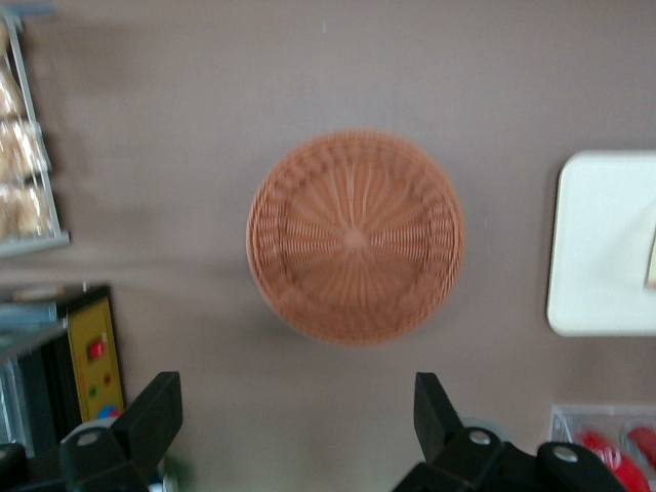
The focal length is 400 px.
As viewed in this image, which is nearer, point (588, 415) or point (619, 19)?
point (619, 19)

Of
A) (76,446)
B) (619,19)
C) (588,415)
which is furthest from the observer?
(588,415)

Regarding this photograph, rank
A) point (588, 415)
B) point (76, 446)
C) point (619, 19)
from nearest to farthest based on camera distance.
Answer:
point (76, 446)
point (619, 19)
point (588, 415)

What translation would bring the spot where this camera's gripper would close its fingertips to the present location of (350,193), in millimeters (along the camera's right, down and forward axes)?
(40, -136, 407)

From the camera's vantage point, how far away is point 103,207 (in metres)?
0.591

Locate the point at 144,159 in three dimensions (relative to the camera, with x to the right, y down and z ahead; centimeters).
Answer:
(-27.3, -13.4, 57.8)

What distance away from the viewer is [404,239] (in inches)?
22.71

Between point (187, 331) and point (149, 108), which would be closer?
point (149, 108)

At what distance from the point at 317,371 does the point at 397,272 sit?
204 mm

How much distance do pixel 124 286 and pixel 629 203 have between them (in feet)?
2.507

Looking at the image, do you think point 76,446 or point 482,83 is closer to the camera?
point 76,446

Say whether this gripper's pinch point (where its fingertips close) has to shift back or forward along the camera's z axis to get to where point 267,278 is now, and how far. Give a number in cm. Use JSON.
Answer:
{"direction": "forward", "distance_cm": 39.0}

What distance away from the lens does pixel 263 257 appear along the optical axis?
1.811ft

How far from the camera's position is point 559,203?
575 millimetres

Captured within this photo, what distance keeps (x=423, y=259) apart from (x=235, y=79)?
0.371 m

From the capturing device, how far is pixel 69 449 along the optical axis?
0.100 metres

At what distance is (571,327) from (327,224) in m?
0.406

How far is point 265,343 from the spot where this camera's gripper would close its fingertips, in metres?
0.477

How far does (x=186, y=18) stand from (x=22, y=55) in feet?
0.776

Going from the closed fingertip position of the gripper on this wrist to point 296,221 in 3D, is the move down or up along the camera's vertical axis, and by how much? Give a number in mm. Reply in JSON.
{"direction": "up", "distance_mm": 95}

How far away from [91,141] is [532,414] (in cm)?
79.5

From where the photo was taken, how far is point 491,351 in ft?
2.026

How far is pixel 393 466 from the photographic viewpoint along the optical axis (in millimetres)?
655

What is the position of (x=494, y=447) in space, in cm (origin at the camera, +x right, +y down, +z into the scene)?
(4.1, 5.0, 10.0)

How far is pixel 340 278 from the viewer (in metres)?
0.588

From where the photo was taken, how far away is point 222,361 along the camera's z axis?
62.9cm

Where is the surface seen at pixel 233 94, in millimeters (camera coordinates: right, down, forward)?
(-138, -222, 561)
